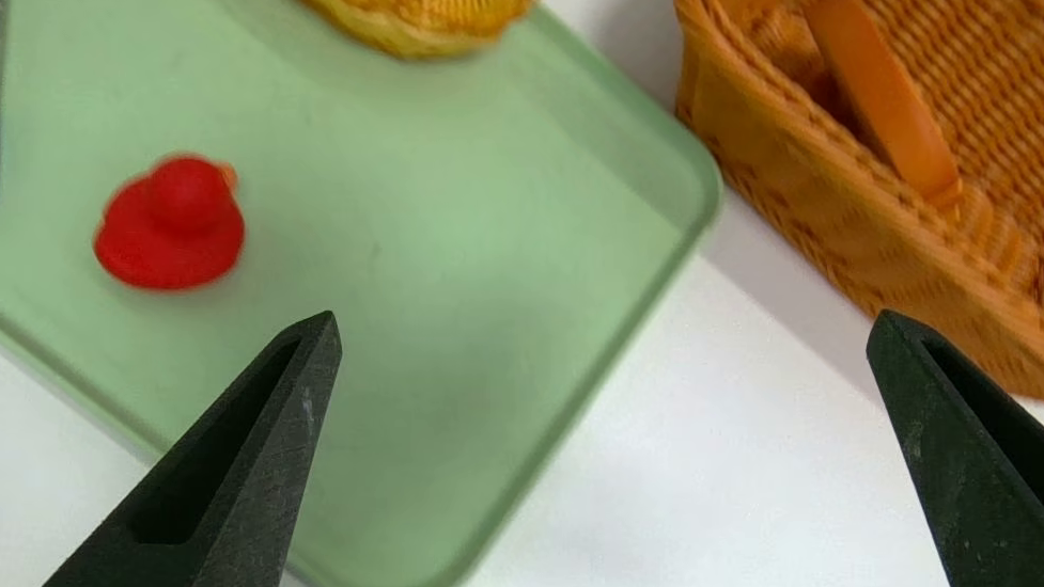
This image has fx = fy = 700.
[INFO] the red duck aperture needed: 2 inches
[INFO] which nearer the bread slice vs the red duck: The red duck
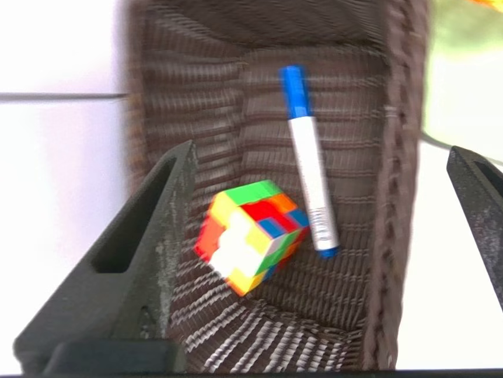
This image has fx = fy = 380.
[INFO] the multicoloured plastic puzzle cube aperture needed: 3 inches
